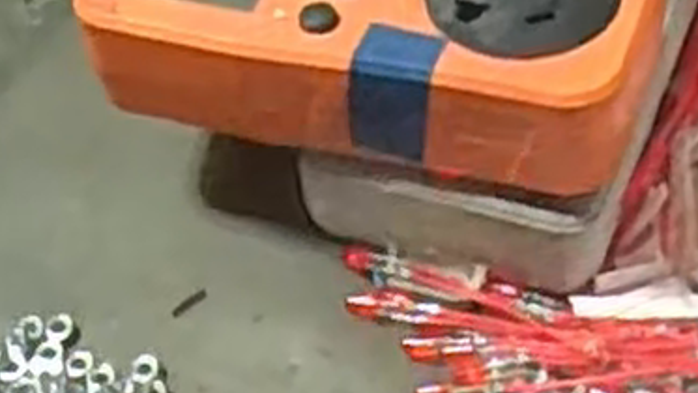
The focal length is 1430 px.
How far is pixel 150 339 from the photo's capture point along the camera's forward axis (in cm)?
35.0

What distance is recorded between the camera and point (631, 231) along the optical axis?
346mm

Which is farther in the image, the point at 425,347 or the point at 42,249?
the point at 42,249

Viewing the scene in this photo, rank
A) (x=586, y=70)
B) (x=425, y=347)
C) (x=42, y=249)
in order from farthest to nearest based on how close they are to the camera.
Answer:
(x=42, y=249), (x=425, y=347), (x=586, y=70)

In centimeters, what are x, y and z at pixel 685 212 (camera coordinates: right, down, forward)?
(8.2, 0.4, 34.5)

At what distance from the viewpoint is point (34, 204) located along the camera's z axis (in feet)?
1.270

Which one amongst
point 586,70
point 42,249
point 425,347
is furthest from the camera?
point 42,249

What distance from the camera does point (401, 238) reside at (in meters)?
0.350

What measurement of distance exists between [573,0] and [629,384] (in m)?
0.087

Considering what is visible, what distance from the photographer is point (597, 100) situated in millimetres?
300

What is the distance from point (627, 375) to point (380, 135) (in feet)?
0.256

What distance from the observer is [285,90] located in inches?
12.72

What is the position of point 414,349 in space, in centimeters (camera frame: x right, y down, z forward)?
(1.5, 3.6, 33.5)

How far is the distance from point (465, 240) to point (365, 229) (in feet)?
0.091

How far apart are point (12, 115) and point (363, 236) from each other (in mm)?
119

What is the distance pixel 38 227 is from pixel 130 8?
0.079 m

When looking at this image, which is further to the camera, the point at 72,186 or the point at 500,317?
the point at 72,186

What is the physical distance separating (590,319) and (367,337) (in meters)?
0.053

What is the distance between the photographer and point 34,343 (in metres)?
0.349

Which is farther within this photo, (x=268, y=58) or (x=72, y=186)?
(x=72, y=186)

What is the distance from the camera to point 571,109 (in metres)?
0.300

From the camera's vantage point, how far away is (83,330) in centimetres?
35.2

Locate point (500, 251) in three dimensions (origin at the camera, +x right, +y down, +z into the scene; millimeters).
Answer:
(36, 13, 336)
